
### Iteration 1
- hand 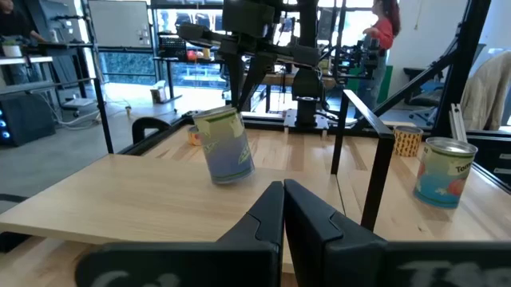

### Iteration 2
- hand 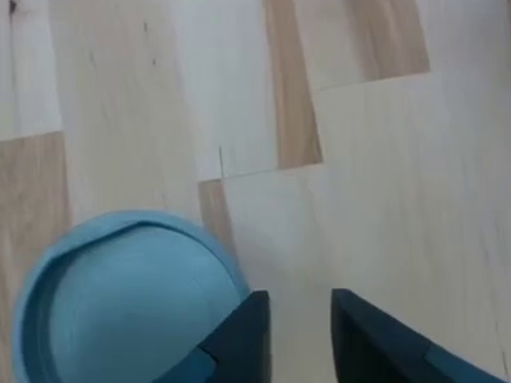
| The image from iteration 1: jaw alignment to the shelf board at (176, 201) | left: 117 mm, then down: 126 mm |
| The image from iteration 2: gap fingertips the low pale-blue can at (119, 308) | 48 mm |
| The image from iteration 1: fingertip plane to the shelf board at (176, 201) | 194 mm |
